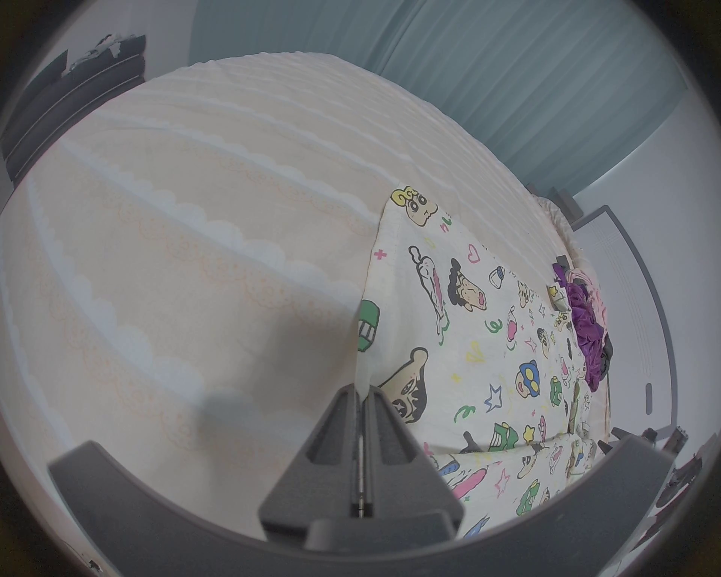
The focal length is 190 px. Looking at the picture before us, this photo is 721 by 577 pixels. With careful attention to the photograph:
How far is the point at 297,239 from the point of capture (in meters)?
0.119

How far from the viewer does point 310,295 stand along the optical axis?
4.23 inches

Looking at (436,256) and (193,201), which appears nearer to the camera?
(193,201)

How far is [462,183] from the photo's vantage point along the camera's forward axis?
298 millimetres

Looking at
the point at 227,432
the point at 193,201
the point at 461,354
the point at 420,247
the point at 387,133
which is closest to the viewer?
the point at 227,432

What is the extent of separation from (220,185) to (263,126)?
0.108 meters

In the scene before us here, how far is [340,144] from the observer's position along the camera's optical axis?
0.189m

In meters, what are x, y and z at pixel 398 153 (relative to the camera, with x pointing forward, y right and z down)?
(0.238, 0.055, -0.190)

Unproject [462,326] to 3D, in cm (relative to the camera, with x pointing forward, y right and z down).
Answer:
(14.5, 8.3, 3.1)

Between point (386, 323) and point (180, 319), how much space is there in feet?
0.361

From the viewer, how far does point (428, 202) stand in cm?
18.9

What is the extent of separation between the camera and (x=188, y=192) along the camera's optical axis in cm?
9.8

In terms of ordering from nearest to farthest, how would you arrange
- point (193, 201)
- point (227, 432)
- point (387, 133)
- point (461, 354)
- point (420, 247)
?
point (227, 432)
point (193, 201)
point (461, 354)
point (420, 247)
point (387, 133)

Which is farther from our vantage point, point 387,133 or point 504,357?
point 387,133

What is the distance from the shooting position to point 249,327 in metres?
0.087

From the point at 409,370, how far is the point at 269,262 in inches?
4.04

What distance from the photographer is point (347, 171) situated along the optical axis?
170mm

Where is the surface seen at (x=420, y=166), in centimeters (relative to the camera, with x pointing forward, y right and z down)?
(24.7, 8.8, -17.6)

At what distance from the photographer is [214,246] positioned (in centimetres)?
9.4

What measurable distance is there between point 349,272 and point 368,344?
4.7 centimetres

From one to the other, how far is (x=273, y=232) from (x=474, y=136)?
1522 millimetres

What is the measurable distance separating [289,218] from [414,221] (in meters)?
0.106

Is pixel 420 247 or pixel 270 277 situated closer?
pixel 270 277
